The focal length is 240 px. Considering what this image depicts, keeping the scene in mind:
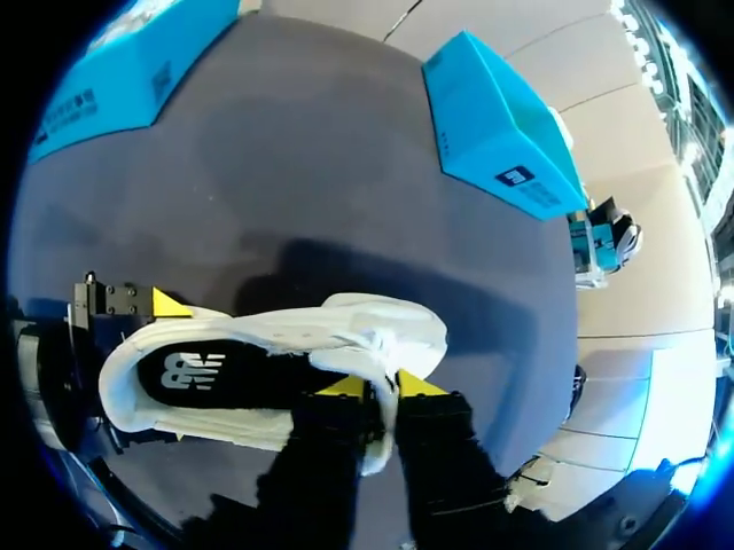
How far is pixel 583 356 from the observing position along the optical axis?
145.0 cm

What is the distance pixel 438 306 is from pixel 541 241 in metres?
0.397

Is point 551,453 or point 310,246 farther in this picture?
point 551,453

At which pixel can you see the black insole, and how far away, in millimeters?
(196, 372), 132 millimeters

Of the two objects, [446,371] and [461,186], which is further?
[461,186]

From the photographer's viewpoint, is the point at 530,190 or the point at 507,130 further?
the point at 530,190

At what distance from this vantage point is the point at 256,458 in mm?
170

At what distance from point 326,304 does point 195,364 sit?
0.436ft

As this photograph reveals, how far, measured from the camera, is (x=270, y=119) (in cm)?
20.9

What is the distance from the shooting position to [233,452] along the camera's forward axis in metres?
0.159

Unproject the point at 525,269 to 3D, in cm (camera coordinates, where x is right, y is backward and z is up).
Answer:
(29.0, -43.3, 2.4)

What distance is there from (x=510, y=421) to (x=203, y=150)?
2.117ft

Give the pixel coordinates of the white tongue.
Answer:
(384, 414)

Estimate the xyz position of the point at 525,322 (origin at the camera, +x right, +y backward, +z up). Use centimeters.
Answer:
(28.3, -41.8, -8.2)

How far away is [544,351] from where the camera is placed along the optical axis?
463 millimetres

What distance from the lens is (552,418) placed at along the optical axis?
503mm

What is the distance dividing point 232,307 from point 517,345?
45.3cm

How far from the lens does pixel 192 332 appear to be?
4.72 inches

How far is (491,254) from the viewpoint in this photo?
37.1cm
